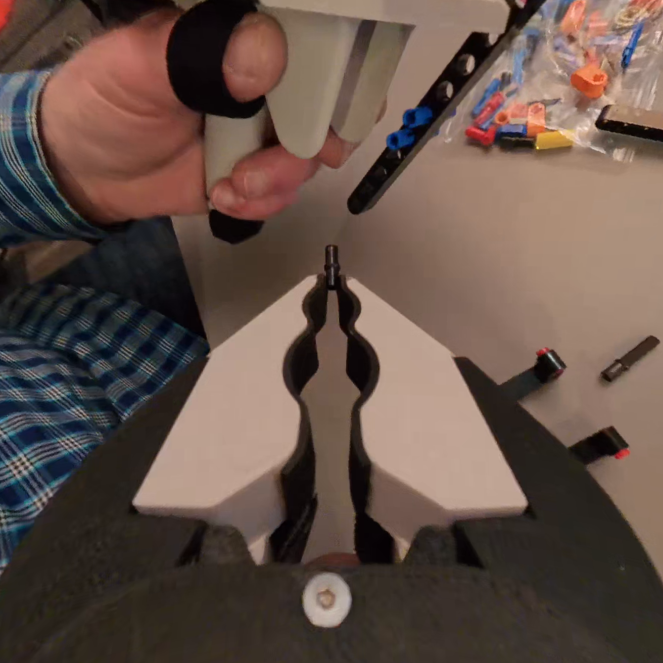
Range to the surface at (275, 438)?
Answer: 75 mm from the camera.
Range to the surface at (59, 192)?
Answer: 192 mm from the camera.
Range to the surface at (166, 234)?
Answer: 313 mm from the camera.
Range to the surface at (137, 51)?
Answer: 135 mm from the camera.
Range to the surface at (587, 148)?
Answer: 189 mm from the camera.
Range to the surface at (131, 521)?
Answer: 62 mm from the camera.
